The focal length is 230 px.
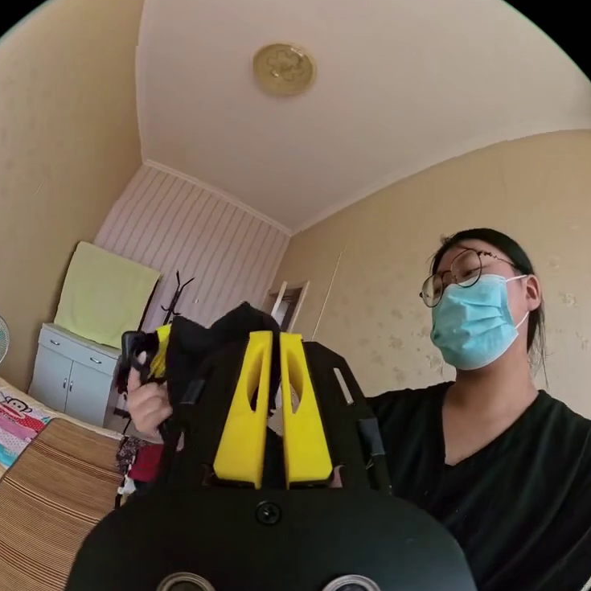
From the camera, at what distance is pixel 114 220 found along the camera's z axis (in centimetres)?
226.1

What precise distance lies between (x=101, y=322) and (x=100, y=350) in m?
0.32

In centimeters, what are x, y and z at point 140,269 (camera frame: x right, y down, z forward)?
(-158.1, -32.4, 201.0)

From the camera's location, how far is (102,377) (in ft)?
4.88

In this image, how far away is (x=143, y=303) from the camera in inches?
77.42

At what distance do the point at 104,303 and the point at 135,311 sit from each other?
350 mm

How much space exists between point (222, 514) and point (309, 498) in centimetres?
2.3

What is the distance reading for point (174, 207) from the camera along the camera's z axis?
2703 mm

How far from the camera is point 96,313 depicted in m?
1.69

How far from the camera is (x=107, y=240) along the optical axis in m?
2.19

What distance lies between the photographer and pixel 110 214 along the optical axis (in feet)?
7.34

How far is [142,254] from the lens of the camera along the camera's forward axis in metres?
2.40

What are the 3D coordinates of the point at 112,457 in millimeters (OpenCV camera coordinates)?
(-847, 704, 634)

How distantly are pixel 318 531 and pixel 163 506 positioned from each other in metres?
0.04

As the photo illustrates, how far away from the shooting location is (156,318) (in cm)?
225.0

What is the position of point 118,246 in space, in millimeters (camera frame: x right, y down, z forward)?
(-2138, -698, 2258)
